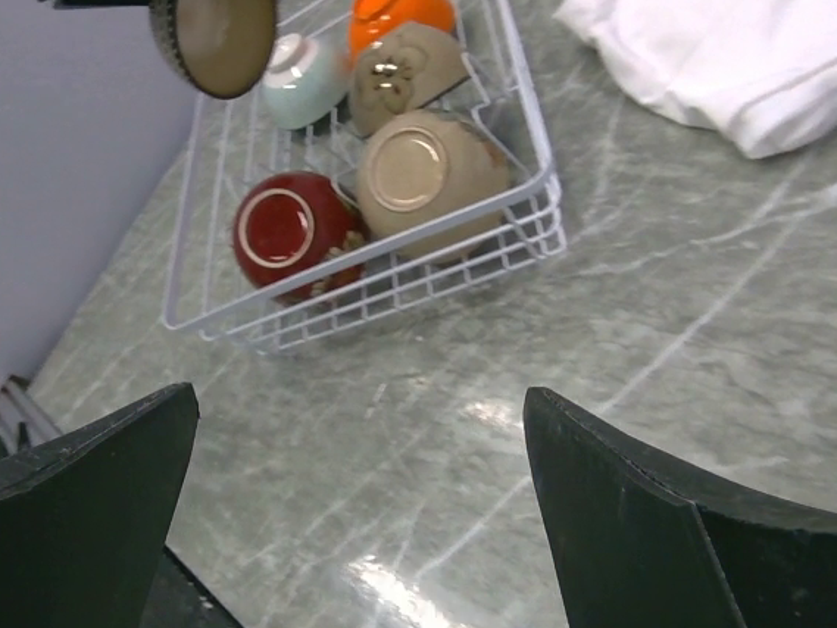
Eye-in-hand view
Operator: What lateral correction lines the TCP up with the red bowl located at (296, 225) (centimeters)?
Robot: left by 5.7 cm
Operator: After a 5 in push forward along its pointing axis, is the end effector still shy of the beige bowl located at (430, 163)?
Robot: yes
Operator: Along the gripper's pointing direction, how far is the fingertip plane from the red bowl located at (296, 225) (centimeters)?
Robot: 25.1 cm
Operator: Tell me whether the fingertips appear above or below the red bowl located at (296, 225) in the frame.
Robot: below
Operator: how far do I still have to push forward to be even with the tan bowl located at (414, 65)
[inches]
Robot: 13.6 in
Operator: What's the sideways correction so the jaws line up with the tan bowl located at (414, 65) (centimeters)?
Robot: right by 3.0 cm
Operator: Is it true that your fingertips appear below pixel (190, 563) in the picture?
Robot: no
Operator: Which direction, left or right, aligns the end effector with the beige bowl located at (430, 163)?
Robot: right
